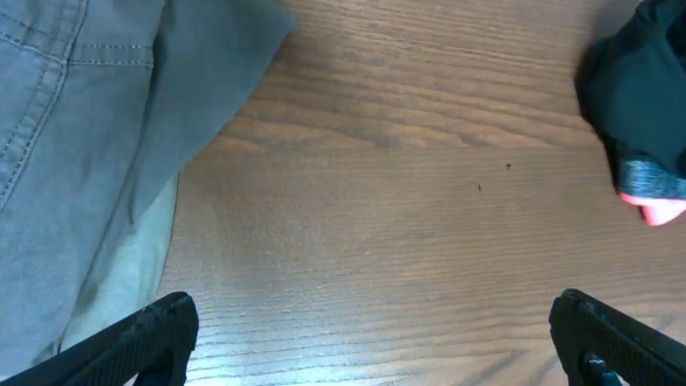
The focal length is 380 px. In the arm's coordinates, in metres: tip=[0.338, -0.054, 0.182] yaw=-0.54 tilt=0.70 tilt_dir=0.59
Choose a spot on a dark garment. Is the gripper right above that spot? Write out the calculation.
Dark garment: pixel (660, 82)
Spot straight below the gripper: (284, 264)
Error right in the image: about 0.326 m
Error up in the image: about 0.164 m
Image right, in the arm's axes = (cos(yaw), sin(yaw)) = (cos(-0.54), sin(-0.54)) = (0.858, -0.514)
Image up, in the arm's axes = (-sin(yaw), cos(yaw)) = (0.514, 0.858)
Move = error right * image right + error up * image up = 0.326 * (0.858, -0.514) + 0.164 * (0.514, 0.858) = (0.364, -0.027) m
New position = tip + move = (0.338, -0.054) + (0.364, -0.027) = (0.702, -0.081) m
Distance to move = sqrt(0.364^2 + (-0.027)^2) = 0.365 m
Lined up (within 0.02 m)? 0.365 >= 0.02, so no
